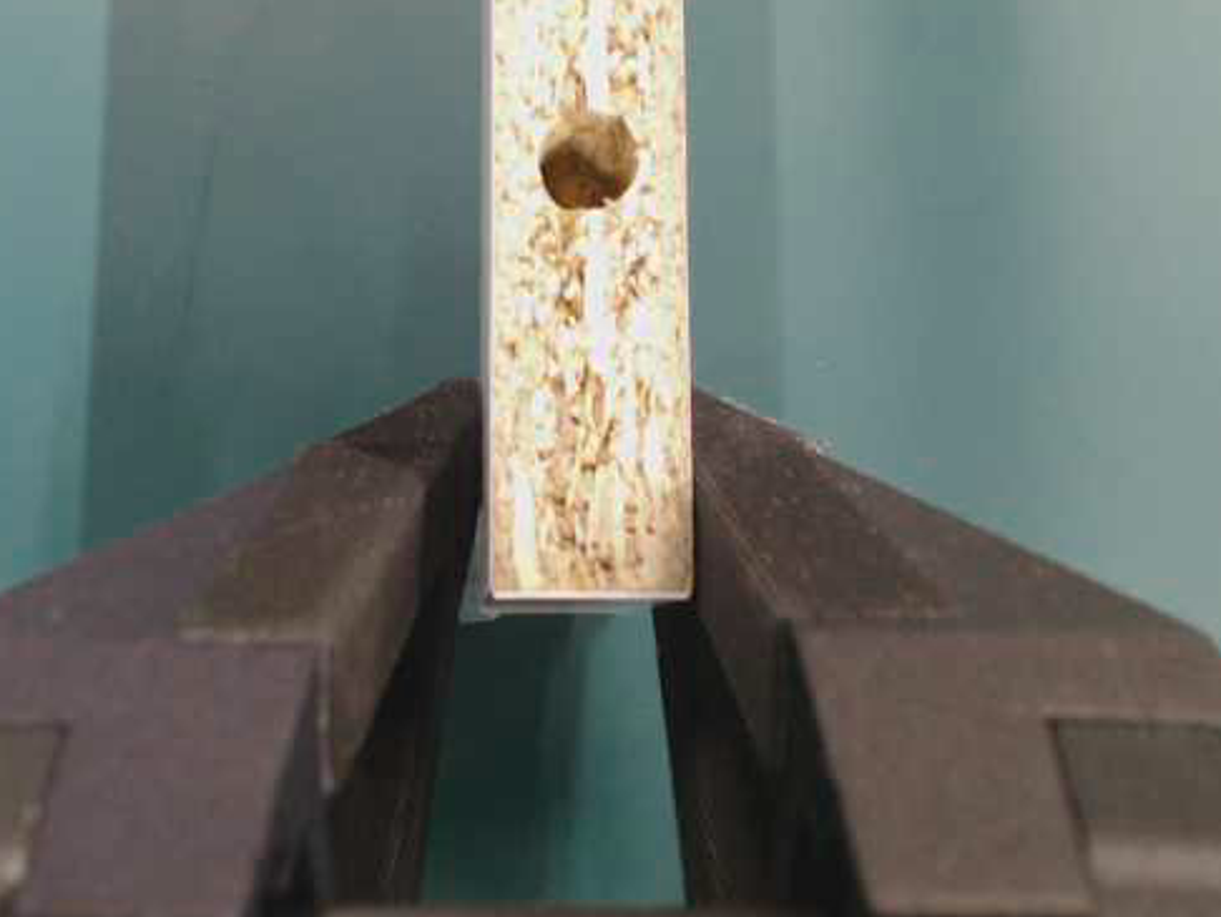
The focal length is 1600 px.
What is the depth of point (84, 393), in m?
0.167
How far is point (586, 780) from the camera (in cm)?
16.4
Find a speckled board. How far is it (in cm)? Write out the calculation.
Pixel: (589, 332)
Endpoints: (488, 189), (684, 189)
Span in pixels = 684 − 488 = 196 px
Actual span ≈ 1.4 cm
Depth = focal length × actual span / span in pixels = 1600 × 1.4 / 196 = 11.4 cm
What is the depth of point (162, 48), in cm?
17.3
